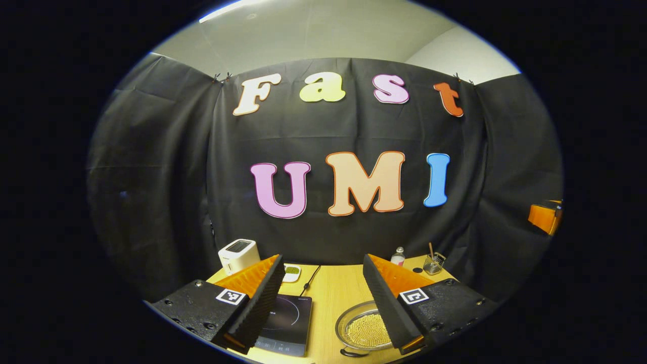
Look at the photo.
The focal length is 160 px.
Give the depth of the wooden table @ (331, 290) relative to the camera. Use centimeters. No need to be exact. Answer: It's 54 cm away.
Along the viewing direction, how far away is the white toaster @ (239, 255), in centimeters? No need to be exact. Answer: Around 56 cm.
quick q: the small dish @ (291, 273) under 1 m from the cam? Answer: Yep
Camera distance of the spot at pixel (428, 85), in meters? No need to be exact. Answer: It's roughly 0.59 m from the lens.
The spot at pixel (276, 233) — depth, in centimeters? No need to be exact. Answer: It's about 75 cm away.
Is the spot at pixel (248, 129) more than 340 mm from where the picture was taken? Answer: Yep
